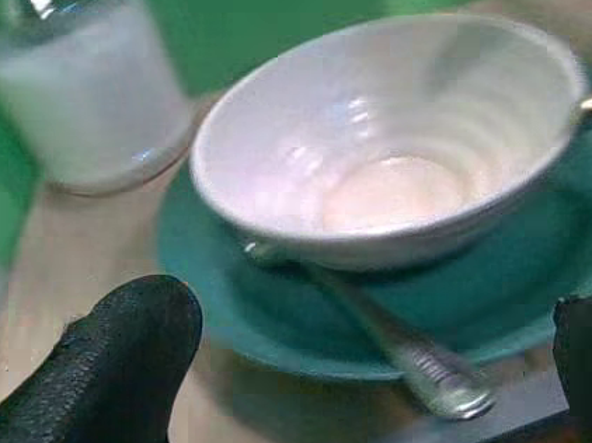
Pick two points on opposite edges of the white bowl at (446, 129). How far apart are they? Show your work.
True span ≈ 14.5 cm
Edge pixels: (198, 192), (584, 95)
Span in the image = √((584 - 198)² + (192 - 95)²) = 398 px
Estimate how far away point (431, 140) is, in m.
0.269
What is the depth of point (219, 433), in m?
0.216
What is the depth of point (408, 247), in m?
0.192
